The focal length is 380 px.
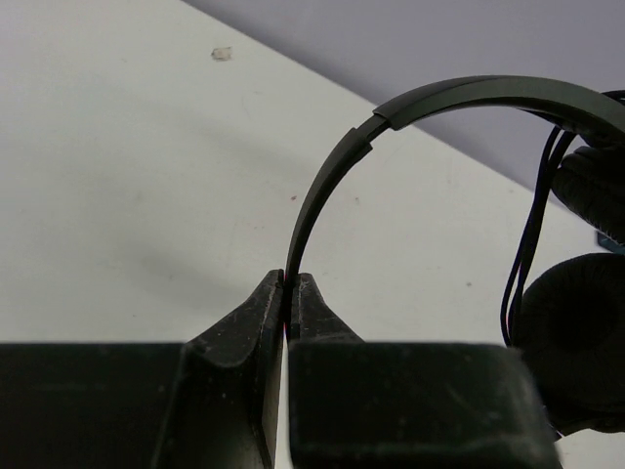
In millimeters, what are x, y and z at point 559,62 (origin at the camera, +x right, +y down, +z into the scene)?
(306, -212, 456)

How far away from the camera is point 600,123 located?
4.56 inches

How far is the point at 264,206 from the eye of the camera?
472mm

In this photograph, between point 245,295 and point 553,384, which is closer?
point 553,384

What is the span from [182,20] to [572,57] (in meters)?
0.49

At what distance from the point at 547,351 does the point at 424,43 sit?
0.44m

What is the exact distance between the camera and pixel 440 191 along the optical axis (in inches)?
23.10

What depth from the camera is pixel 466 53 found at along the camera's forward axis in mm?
479

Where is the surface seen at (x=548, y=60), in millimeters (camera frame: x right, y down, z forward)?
(293, -215, 457)

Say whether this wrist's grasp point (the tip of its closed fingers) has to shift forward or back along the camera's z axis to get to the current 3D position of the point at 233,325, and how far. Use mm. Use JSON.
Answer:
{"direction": "back", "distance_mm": 57}

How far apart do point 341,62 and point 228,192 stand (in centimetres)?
25.8

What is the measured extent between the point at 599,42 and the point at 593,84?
2.38 inches

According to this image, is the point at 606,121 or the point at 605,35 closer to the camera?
the point at 606,121

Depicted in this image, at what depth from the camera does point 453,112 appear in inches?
22.36

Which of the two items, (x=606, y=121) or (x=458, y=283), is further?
(x=458, y=283)

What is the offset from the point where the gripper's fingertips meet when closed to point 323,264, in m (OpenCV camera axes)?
(0.028, 0.016, 0.329)

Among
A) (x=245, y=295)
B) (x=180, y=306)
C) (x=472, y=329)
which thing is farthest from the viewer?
(x=472, y=329)

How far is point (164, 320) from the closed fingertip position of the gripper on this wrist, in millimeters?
289

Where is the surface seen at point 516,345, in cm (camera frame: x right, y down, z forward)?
(9.5, 4.8, 17.2)

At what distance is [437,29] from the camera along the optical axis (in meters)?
0.46

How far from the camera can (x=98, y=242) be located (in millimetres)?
391

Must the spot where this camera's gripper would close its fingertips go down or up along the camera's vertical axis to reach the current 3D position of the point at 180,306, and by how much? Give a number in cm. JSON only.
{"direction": "down", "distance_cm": 5.5}

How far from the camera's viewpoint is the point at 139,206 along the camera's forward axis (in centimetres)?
41.7

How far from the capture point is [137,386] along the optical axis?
32mm

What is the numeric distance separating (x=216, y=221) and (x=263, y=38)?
0.29 m

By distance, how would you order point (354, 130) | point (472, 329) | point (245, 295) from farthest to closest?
point (472, 329)
point (245, 295)
point (354, 130)

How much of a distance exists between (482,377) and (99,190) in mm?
447
